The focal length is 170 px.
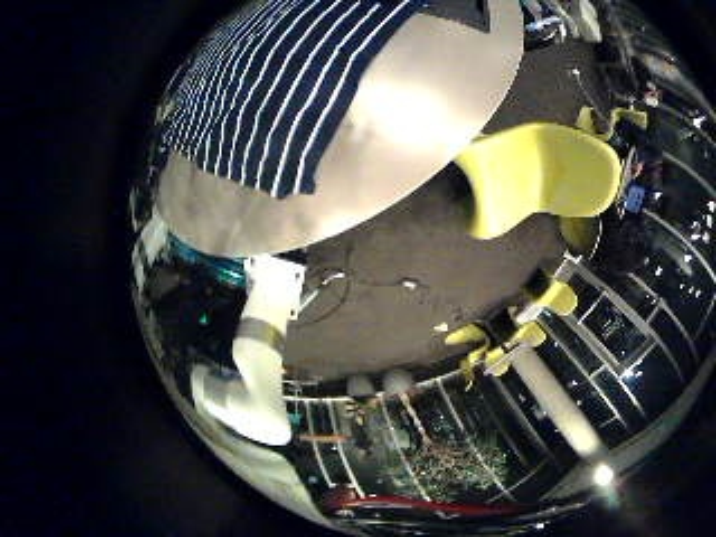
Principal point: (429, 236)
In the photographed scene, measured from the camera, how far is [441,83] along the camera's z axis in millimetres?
187

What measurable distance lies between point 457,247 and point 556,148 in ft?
3.317

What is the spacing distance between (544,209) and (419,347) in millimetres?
2311

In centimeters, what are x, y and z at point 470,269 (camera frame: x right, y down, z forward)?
(41.3, 33.0, 163.1)

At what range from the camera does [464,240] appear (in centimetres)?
140.0

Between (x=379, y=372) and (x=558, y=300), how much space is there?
119.97 inches

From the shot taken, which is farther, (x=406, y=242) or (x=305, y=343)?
(x=305, y=343)

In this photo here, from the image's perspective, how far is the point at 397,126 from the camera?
7.83 inches

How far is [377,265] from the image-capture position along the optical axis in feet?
3.936

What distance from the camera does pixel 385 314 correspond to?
4.946 feet

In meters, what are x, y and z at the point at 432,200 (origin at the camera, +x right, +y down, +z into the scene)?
(0.023, -0.243, 1.111)

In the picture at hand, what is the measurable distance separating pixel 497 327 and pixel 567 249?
1890mm

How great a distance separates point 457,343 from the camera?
7.978 ft

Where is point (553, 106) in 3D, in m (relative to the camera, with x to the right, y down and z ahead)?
(1.124, -1.179, 1.032)

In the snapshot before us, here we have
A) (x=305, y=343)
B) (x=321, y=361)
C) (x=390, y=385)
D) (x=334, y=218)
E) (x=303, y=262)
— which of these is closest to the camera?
(x=334, y=218)

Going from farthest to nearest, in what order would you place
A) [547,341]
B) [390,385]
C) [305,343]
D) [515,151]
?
[547,341] > [390,385] > [305,343] > [515,151]

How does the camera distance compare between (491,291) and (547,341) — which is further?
(547,341)

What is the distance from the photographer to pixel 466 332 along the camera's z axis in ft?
7.380

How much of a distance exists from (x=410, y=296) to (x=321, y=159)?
4.835 feet

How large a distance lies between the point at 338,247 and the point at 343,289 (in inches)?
15.71

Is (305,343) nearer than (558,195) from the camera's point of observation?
No

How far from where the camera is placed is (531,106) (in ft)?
3.198

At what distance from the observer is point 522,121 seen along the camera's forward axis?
1.022m
